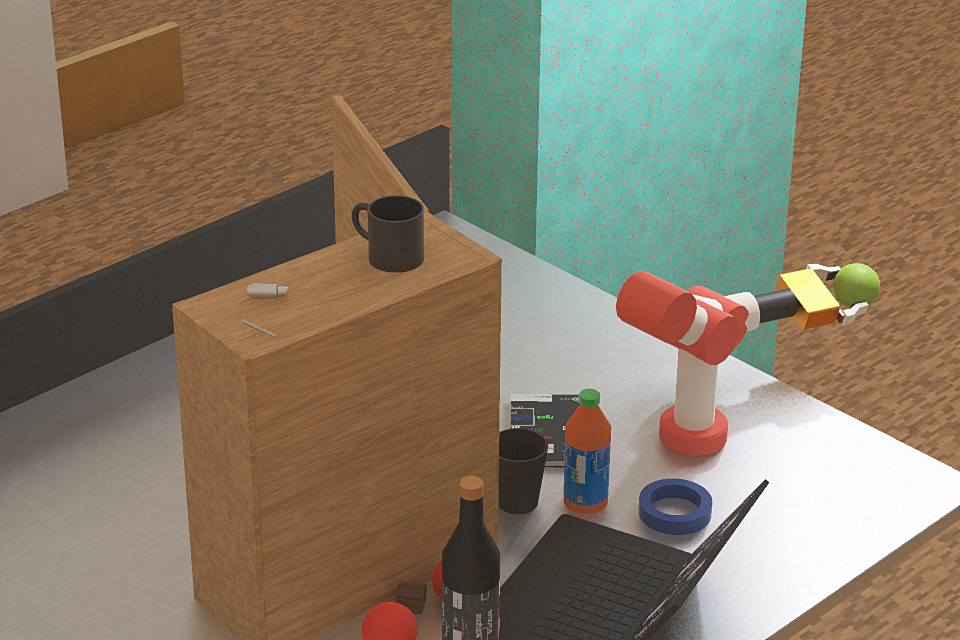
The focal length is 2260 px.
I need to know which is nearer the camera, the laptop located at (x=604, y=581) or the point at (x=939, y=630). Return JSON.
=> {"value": "laptop located at (x=604, y=581)"}
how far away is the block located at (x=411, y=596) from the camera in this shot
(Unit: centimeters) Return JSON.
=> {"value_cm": 311}
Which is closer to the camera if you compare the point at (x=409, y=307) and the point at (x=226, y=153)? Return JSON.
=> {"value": "point at (x=409, y=307)"}
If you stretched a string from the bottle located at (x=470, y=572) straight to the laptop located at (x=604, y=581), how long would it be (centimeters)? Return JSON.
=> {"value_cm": 33}
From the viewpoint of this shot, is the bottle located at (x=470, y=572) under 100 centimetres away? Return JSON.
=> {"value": false}
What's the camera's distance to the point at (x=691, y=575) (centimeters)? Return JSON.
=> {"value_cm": 297}
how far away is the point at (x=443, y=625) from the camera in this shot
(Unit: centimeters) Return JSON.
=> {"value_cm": 298}
